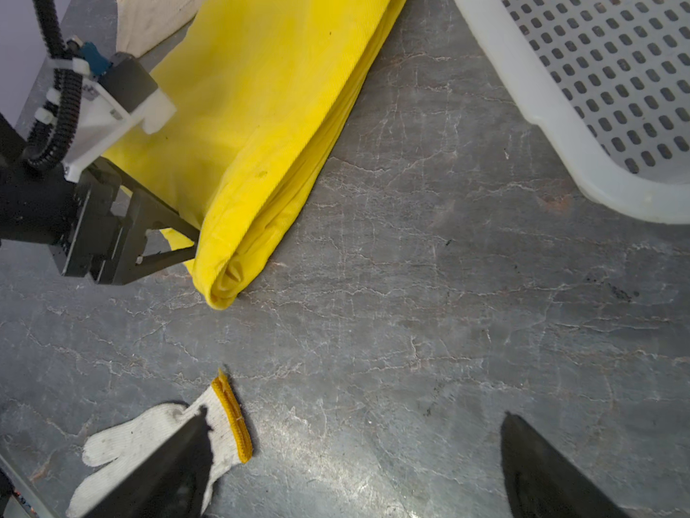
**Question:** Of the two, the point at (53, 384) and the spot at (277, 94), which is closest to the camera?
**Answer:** the spot at (277, 94)

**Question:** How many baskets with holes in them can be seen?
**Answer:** One basket

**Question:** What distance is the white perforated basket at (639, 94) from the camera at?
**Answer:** roughly 214 millimetres

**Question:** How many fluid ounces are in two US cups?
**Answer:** There are 16 US fluid ounces in two US cups.

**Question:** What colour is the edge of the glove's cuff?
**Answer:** The edge of the cuff is orange-yellow.

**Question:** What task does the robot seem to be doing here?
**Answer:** Sorting or tidying fabric items

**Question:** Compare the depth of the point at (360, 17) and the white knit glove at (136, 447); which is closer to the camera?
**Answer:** the point at (360, 17)

